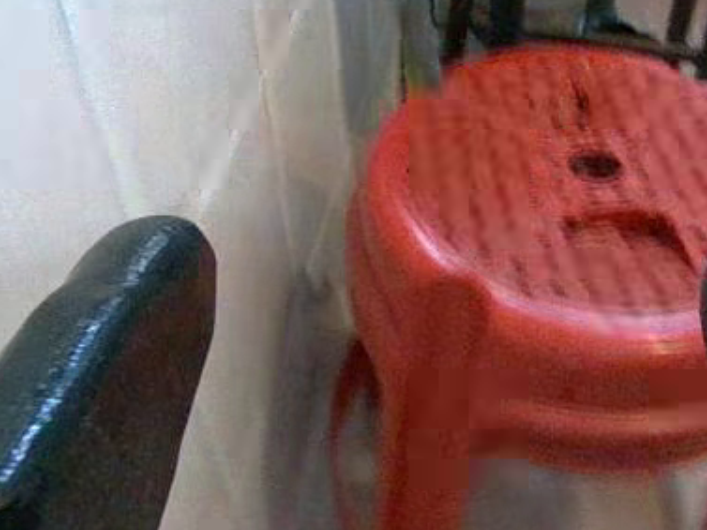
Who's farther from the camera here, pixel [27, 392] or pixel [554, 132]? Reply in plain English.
Of pixel [27, 392] and pixel [554, 132], the more distant from the viewpoint is pixel [554, 132].
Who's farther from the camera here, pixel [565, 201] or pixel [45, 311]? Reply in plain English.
Of pixel [565, 201] and pixel [45, 311], the more distant from the viewpoint is pixel [565, 201].
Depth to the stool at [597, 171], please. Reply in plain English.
The z-distance from the camera to the stool at [597, 171] is 45.5 centimeters.
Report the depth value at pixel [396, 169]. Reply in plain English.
Pixel [396, 169] lies at roughly 45.8 centimeters from the camera.
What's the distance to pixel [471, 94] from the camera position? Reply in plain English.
The range from the camera to pixel [471, 94] is 51.1 centimeters.
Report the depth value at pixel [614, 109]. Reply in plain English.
Along the camera's viewing axis, pixel [614, 109] is 49.4 centimeters out.
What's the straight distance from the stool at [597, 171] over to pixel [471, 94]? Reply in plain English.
Going straight from the stool at [597, 171] to pixel [471, 94] covers 10.7 centimeters.
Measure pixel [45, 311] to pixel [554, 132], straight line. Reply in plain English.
Measured in 3D, the distance from pixel [45, 311] to pixel [554, 132] is 44.4 centimeters.
